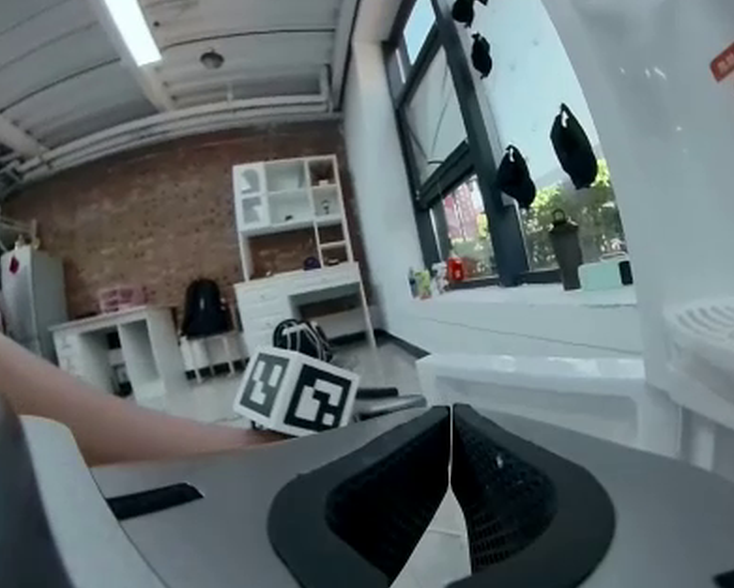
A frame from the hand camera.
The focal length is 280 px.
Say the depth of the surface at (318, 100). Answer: 261.8 cm.
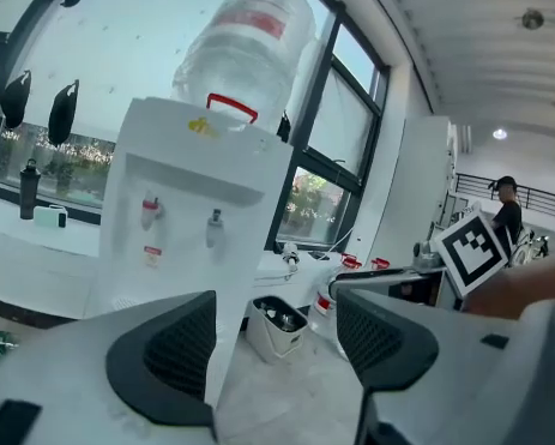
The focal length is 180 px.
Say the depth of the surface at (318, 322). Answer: 102.6 cm.
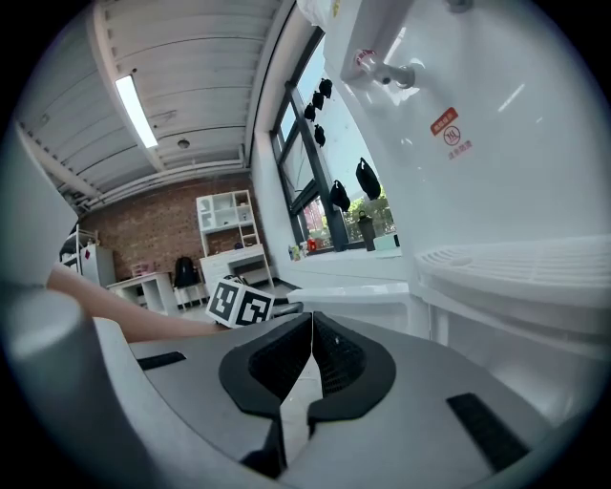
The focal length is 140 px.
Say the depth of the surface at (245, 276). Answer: 258.7 cm.
